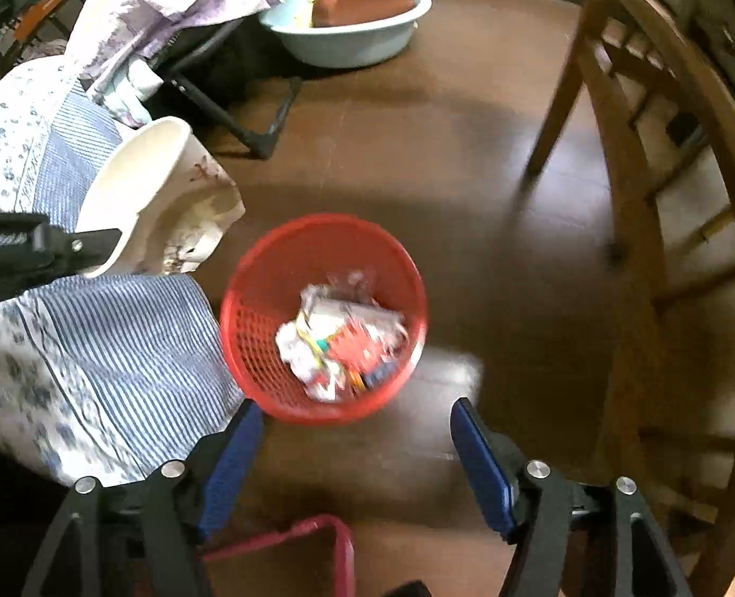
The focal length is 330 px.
the point at 331,590 observed depth - 37.4 cm
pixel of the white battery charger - Not in this picture
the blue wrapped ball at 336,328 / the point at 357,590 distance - Not found
the blue-and-white patterned bedcloth at 106,340 observed depth - 20.8 cm
cup position in the image - 159,196
